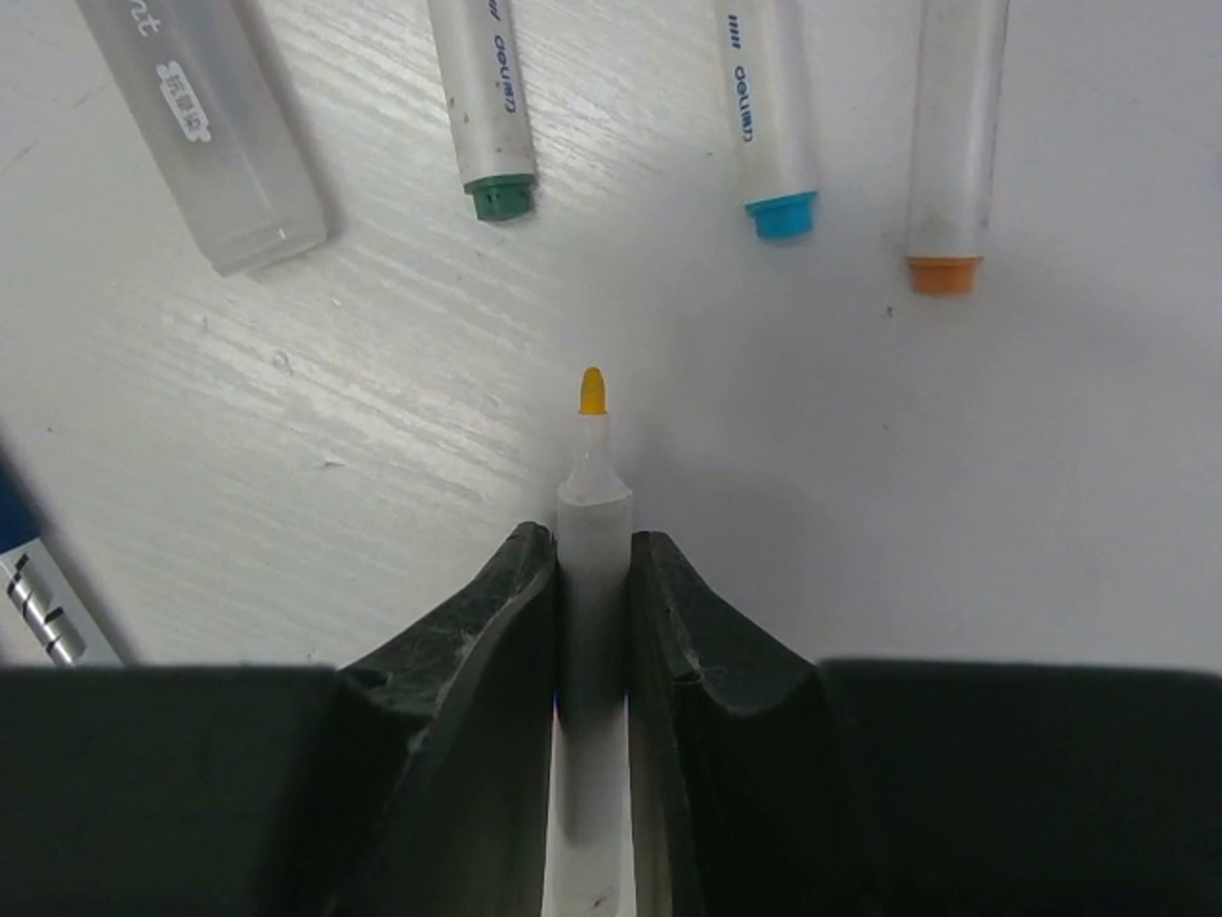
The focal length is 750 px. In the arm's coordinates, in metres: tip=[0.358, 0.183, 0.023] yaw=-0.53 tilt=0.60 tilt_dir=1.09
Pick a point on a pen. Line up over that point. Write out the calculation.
Pen: at (41, 593)
Going straight down, the gripper lands at: (593, 546)
Offset right in the picture ≈ -0.118 m
Offset up in the picture ≈ -0.015 m
Picture right, in the arm's axes = (cos(yaw), sin(yaw)) = (cos(-0.53), sin(-0.53)) = (0.863, -0.506)
Picture up, in the arm's axes = (-sin(yaw), cos(yaw)) = (0.506, 0.863)
Move = offset right · picture right + offset up · picture up = -0.118 · (0.863, -0.506) + (-0.015) · (0.506, 0.863) = (-0.109, 0.047) m
Goal = tip + move = (0.358, 0.183) + (-0.109, 0.047) = (0.249, 0.230) m
Distance to move = √((-0.109)² + 0.047²) = 0.119 m
Lined up before the move (within 0.02 m)? 0.119 ≥ 0.02, so no
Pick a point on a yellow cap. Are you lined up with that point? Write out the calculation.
Yellow cap: at (936, 276)
Going straight down, the gripper lands at: (593, 546)
Offset right in the picture ≈ 0.061 m
Offset up in the picture ≈ 0.053 m
Picture right, in the arm's axes = (cos(yaw), sin(yaw)) = (cos(-0.53), sin(-0.53)) = (0.863, -0.506)
Picture up, in the arm's axes = (-sin(yaw), cos(yaw)) = (0.506, 0.863)
Move = offset right · picture right + offset up · picture up = 0.061 · (0.863, -0.506) + 0.053 · (0.506, 0.863) = (0.079, 0.015) m
Goal = tip + move = (0.358, 0.183) + (0.079, 0.015) = (0.437, 0.198) m
Distance to move = √(0.079² + 0.015²) = 0.080 m
Lined up (within 0.02 m)? 0.080 ≥ 0.02, so no
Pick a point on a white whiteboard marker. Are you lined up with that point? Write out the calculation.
White whiteboard marker: at (472, 33)
Going straight down, the gripper lands at: (593, 546)
Offset right in the picture ≈ -0.021 m
Offset up in the picture ≈ 0.092 m
Picture right, in the arm's axes = (cos(yaw), sin(yaw)) = (cos(-0.53), sin(-0.53)) = (0.863, -0.506)
Picture up, in the arm's axes = (-sin(yaw), cos(yaw)) = (0.506, 0.863)
Move = offset right · picture right + offset up · picture up = -0.021 · (0.863, -0.506) + 0.092 · (0.506, 0.863) = (0.028, 0.090) m
Goal = tip + move = (0.358, 0.183) + (0.028, 0.090) = (0.386, 0.273) m
Distance to move = √(0.028² + 0.090²) = 0.094 m
Lined up (within 0.02 m)? 0.094 ≥ 0.02, so no
